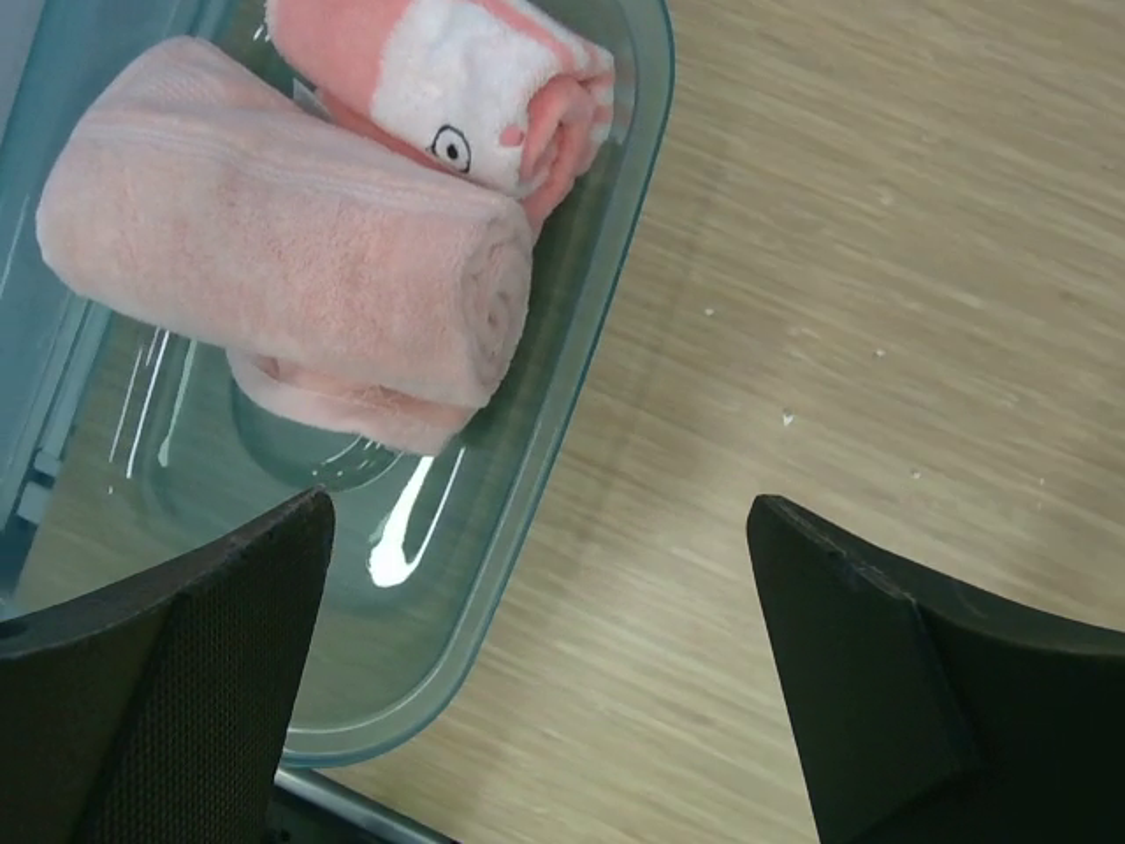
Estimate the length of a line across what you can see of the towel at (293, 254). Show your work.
True span ~ 19.3 cm
Edge pixels: (69, 139), (507, 365)
Span in pixels = sqrt((507 - 69)**2 + (365 - 139)**2) = 493 px
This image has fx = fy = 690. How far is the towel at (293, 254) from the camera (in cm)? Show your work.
Distance from the camera = focal length * true span / span in pixels = 690 * 19.3 / 493 = 27.0 cm
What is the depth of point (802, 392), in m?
0.328
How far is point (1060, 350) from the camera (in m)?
0.317
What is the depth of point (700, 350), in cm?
33.2
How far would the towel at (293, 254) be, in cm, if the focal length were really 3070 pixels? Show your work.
Distance from the camera = focal length * true span / span in pixels = 3070 * 19.3 / 493 = 120.2 cm
